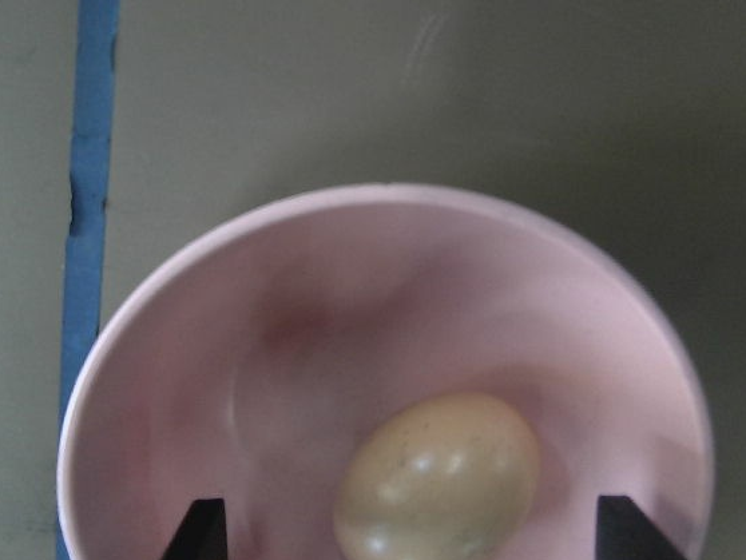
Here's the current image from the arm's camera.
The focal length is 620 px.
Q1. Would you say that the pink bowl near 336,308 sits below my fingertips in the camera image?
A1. no

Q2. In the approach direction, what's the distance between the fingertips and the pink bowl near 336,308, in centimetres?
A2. about 0.6 centimetres

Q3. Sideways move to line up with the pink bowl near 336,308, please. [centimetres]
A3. left by 1.8 centimetres

